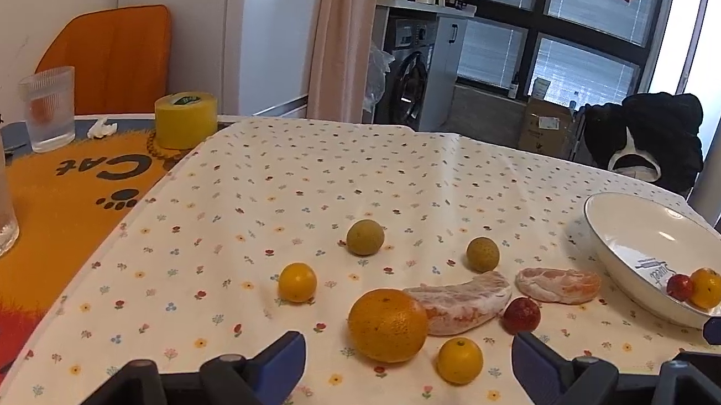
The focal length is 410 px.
In the actual world, the small yellow fruit @ (459, 361) is how far from the orange @ (388, 324)? (Unit: cm) Leave out the unit. 4.3
Next: the small yellow fruit @ (459, 361) or the white plate, which is closer to the camera? small yellow fruit
Is the orange @ (388, 324) more than 1.7 centimetres wide, edge to edge? (Y/N) Y
Which is closest to the camera between the small red fruit @ (523, 314) and the orange @ (388, 324)? orange
